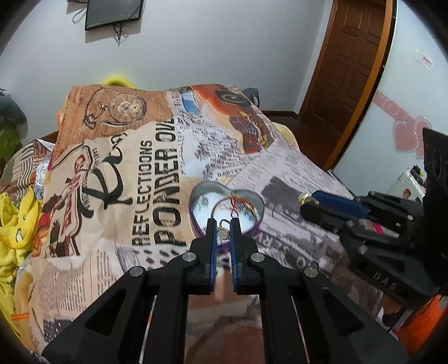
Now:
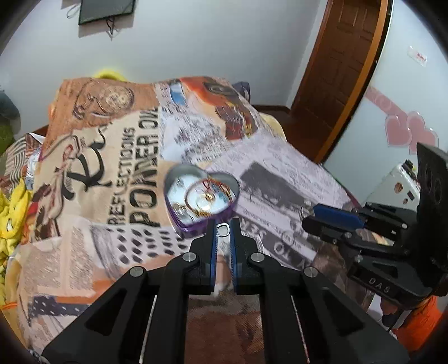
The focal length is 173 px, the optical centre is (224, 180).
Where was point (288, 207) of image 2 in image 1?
[307, 222]
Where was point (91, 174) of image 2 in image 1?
[109, 191]
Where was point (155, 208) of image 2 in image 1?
[180, 226]
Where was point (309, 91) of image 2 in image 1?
[317, 97]
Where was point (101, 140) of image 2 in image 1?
[118, 154]
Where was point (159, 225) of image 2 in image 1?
[185, 244]
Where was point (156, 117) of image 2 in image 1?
[173, 129]
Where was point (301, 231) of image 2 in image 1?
[320, 245]
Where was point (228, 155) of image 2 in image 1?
[247, 169]
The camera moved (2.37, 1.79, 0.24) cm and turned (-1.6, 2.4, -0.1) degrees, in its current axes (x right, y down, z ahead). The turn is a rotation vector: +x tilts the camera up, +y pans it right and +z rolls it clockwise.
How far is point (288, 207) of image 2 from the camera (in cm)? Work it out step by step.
Match in image 1: (307, 222)
Lens distortion: too large to triangulate
Depth by eye ≈ 24.7 cm
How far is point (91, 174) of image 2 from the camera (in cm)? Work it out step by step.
Match in image 1: (109, 191)
Lens distortion: too large to triangulate
Depth by eye ≈ 20.1 cm
